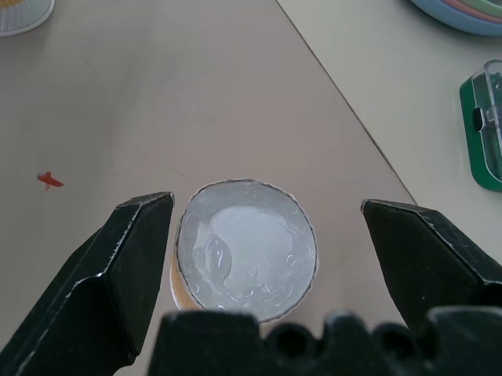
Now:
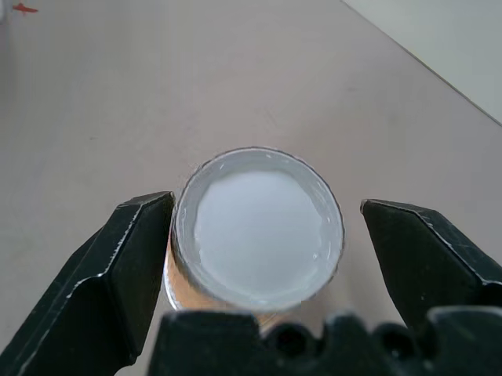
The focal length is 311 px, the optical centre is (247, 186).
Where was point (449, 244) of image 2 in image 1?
on the gripper
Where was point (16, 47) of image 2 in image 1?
[24, 236]
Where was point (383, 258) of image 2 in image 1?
on the gripper
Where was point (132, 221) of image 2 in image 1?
on the gripper
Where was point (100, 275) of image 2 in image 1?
on the gripper
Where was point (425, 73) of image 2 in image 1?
out of view
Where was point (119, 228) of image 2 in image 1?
on the gripper
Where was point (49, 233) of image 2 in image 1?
out of view
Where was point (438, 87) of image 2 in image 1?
out of view
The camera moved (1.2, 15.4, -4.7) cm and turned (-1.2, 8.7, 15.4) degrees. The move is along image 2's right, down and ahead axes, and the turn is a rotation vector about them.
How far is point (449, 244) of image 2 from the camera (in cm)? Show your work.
Same point in image 1: it moves with the camera, so can't triangulate
Depth ~ 6.5 cm
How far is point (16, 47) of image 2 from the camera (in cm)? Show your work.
Same point in image 1: (24, 236)
Lens distortion: small
With the camera's turn undone = (24, 236) rotated by (1.2, -8.7, -15.4) degrees = (-30, 307)
Shift in y = 307 - 47 = 260 px
Pixels from centre = 307 - 186 = 121 px
Depth = (focal length * move down - pixels from centre * move ahead) / shift = (311 * 15.4 - 121 * (-4.7)) / 260 = (4789.4 - (-568.7)) / 260 = 5358.1 / 260 = 20.6 cm
